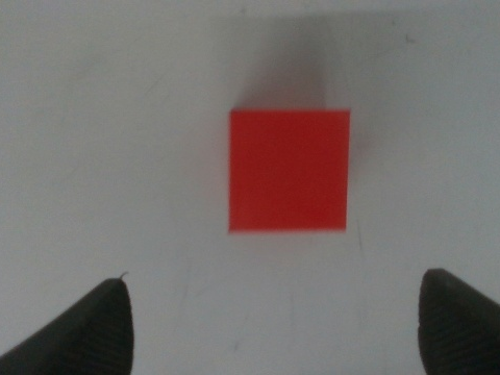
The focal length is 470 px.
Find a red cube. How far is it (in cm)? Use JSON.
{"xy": [289, 144], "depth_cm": 19.0}
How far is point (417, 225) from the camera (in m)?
0.242
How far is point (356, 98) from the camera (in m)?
0.233
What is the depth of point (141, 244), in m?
0.240
